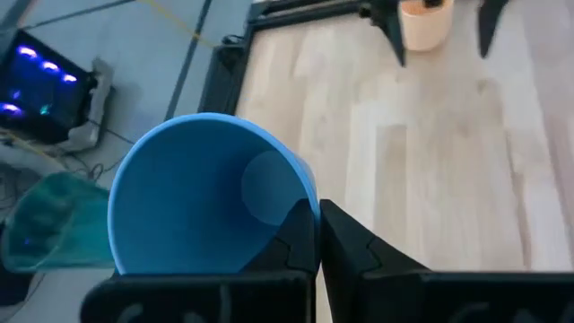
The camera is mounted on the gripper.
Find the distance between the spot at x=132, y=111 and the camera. about 217.2 cm
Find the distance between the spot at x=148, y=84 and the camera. about 223.6 cm
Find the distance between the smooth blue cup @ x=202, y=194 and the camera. about 15.4 cm
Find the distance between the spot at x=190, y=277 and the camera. about 3.5 cm
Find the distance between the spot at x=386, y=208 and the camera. about 45.0 cm
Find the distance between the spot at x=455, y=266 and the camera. about 38.9 cm
